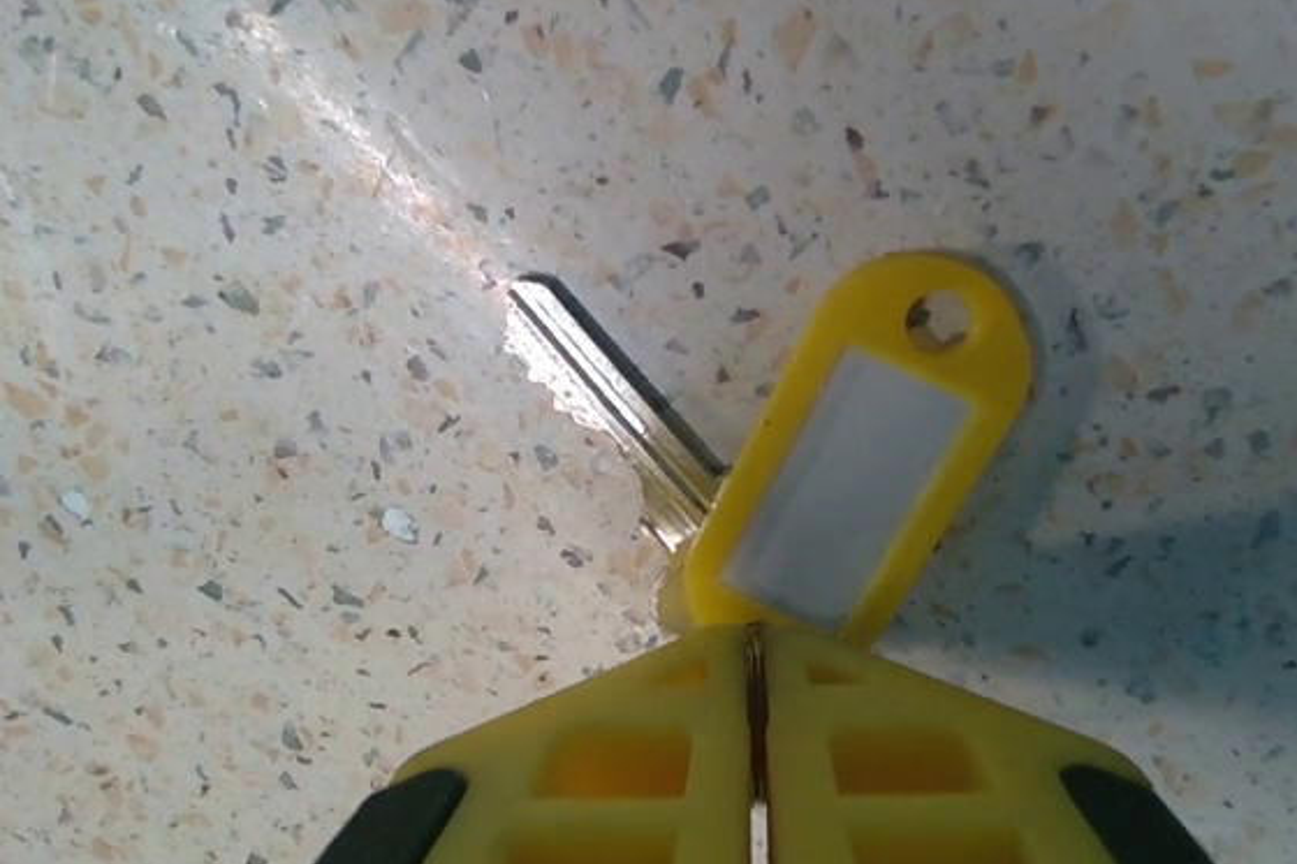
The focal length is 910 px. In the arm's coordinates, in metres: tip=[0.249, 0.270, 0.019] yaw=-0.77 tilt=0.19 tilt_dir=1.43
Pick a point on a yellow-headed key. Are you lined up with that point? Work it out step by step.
Yellow-headed key: at (862, 457)
Where the gripper would land: (765, 624)
Offset right in the image: about 0.010 m
Offset up in the image: about 0.022 m
Image right, in the arm's axes = (cos(yaw), sin(yaw)) = (cos(-0.77), sin(-0.77)) = (0.718, -0.696)
Image up, in the arm's axes = (-sin(yaw), cos(yaw)) = (0.696, 0.718)
Move = offset right * image right + offset up * image up = 0.010 * (0.718, -0.696) + 0.022 * (0.696, 0.718) = (0.022, 0.009) m
Goal = tip + move = (0.249, 0.270) + (0.022, 0.009) = (0.271, 0.279) m
Distance to move = sqrt(0.022^2 + 0.009^2) = 0.024 m
Lined up (within 0.02 m)? 0.024 >= 0.02, so no
